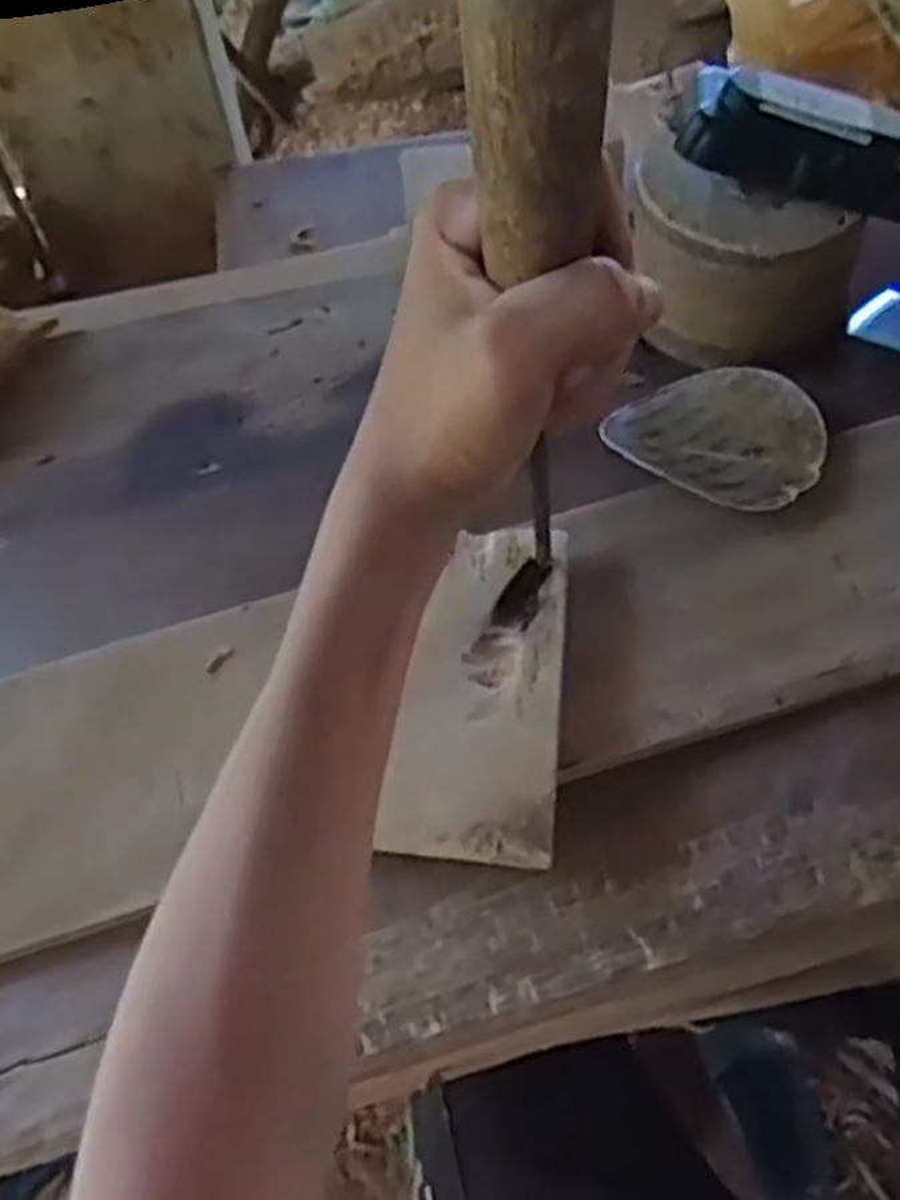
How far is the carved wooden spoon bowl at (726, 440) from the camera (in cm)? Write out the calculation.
Opposite edges: (624, 405), (812, 487)
True size ≈ 8.7 cm
Apparent size = √((812 - 624)² + (487 - 405)²) = 205 px
Focal length ≈ 1040 px
Distance from the camera = focal length · true size / apparent size = 1040 · 8.7 / 205 = 44.1 cm
